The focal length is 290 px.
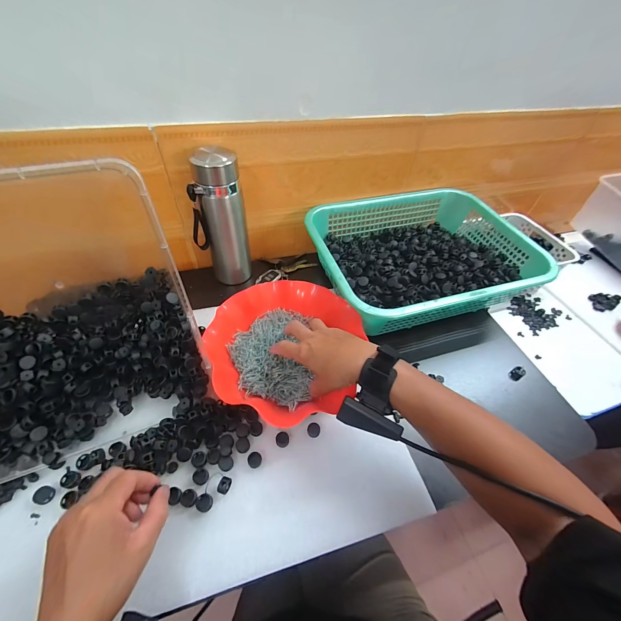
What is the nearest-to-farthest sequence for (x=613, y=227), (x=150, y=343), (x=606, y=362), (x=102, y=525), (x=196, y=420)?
(x=102, y=525), (x=196, y=420), (x=150, y=343), (x=606, y=362), (x=613, y=227)

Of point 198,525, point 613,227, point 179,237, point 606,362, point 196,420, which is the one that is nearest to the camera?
point 198,525

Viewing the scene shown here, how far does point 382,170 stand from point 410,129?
0.081 m

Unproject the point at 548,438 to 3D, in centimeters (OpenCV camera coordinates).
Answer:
(33.5, 18.0, 40.4)

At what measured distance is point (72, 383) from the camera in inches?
14.59

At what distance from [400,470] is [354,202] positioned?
1.616 ft

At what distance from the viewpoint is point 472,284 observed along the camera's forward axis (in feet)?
1.606

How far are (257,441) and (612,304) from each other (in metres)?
0.951

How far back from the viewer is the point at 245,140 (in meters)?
0.462

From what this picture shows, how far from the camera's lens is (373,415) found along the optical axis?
31.5cm

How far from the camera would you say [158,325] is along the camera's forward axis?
0.399m

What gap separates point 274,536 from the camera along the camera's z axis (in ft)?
1.028

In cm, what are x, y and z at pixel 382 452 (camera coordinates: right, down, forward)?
(9.2, 18.1, 36.6)

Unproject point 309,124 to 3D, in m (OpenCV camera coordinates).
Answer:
(-0.002, -0.298, 0.462)

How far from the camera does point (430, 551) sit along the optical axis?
949 millimetres

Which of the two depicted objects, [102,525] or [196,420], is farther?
[196,420]

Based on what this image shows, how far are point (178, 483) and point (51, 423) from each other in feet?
0.567

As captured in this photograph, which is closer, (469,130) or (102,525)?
(102,525)

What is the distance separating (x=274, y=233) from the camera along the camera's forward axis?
60.1 centimetres

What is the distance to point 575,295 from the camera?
78.7 centimetres

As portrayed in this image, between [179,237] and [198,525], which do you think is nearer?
[198,525]

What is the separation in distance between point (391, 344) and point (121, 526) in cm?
42.2

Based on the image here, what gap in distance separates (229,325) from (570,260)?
815 millimetres
